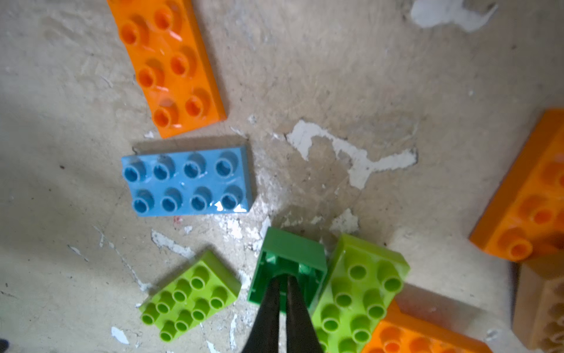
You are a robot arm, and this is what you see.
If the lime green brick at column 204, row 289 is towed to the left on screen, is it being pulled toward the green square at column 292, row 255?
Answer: no
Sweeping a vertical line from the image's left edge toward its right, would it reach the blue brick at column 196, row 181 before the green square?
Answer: yes
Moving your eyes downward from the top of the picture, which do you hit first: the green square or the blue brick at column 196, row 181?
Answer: the blue brick
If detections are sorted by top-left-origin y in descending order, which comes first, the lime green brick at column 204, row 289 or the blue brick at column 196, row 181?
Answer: the lime green brick
